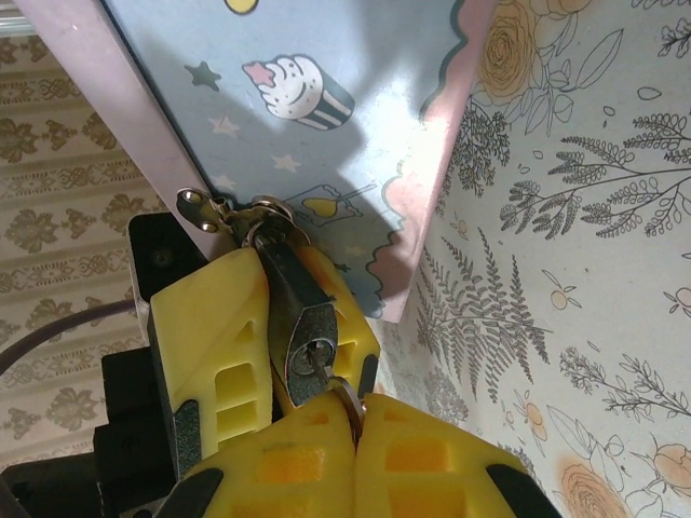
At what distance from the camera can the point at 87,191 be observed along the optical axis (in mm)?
662

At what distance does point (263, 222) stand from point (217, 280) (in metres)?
0.018

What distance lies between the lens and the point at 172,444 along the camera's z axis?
0.355ft

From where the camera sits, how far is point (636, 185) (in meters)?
0.124

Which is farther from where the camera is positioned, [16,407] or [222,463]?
[16,407]

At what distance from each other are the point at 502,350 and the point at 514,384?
0.018 meters

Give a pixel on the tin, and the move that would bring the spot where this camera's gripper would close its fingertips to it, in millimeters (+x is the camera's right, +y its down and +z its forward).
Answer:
(357, 130), offset (0, -58, -18)

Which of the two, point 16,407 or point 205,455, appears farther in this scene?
point 16,407

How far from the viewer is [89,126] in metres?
0.665

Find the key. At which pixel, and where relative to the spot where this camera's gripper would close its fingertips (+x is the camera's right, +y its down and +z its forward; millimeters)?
[341, 391], offset (-3, -7, -3)

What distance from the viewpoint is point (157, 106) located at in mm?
78

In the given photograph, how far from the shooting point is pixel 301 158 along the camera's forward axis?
85 millimetres

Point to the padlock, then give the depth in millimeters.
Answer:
(302, 323), 92 millimeters

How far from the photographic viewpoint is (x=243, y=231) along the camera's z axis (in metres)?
0.114

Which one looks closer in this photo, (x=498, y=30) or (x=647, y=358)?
(x=647, y=358)

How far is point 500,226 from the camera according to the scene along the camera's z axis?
0.195 m

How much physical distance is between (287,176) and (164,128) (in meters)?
0.026

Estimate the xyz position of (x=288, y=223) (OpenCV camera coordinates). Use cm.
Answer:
(-1.5, -0.9, 10.7)

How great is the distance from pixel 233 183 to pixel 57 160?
28.18 inches

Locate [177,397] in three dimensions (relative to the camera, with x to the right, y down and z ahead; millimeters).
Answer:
(-39, 32, 97)
